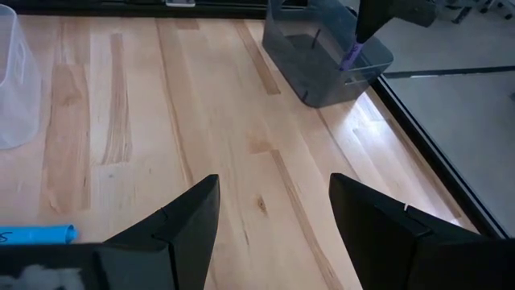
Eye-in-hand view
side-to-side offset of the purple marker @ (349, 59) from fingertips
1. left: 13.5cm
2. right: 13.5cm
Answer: 2.
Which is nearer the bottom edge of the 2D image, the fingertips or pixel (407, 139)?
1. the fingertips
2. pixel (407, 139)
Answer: 1.
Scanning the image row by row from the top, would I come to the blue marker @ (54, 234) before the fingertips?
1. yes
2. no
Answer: 2.
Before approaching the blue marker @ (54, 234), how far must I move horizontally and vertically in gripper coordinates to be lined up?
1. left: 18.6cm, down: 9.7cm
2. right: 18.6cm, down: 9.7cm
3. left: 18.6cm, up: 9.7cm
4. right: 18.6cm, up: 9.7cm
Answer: 1.
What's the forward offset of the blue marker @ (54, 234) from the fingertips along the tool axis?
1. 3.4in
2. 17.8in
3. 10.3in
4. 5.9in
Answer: 1.
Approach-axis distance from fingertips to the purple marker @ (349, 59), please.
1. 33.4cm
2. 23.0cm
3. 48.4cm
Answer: 1.
